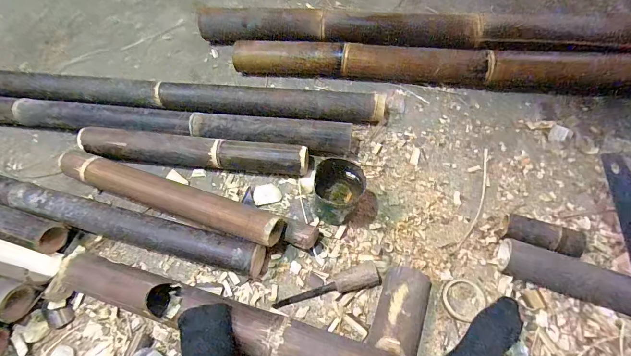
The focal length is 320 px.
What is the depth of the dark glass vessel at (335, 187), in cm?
66.9
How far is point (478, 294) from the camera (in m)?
0.60
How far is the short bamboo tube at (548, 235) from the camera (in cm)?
62.4
